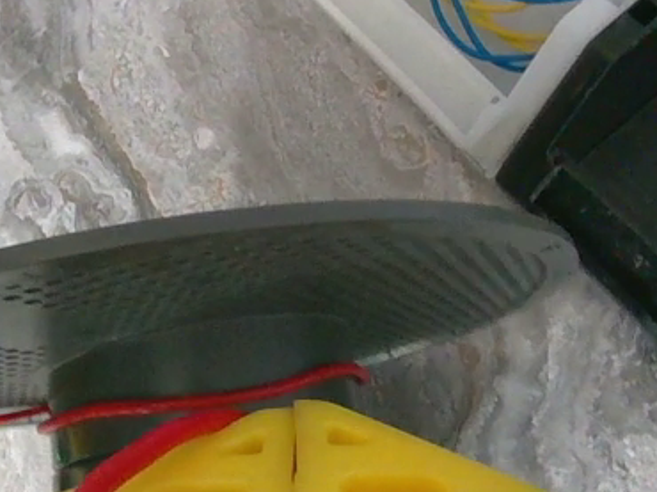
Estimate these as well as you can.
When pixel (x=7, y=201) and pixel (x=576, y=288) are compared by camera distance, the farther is pixel (x=7, y=201).
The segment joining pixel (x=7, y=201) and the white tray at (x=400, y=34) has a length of 22 cm.
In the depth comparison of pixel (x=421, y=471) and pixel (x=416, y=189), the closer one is pixel (x=421, y=471).
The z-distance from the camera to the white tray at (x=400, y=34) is 25 cm.
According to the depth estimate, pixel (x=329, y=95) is 30 cm from the camera.
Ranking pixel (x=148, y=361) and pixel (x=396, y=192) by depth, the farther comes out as pixel (x=396, y=192).
